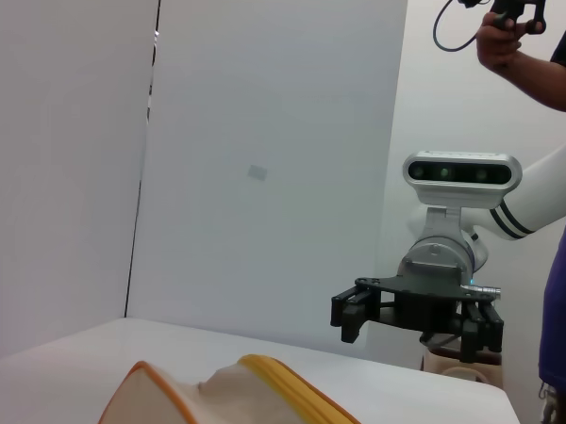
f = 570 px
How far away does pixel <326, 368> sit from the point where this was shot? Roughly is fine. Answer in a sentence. Looking through the camera, pixel <326, 368> is about 75 centimetres away.
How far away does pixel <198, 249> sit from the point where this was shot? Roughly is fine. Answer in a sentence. Looking through the camera, pixel <198, 249> is about 89 centimetres away.
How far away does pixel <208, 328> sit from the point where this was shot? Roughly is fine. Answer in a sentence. Looking through the camera, pixel <208, 328> is about 89 centimetres away.
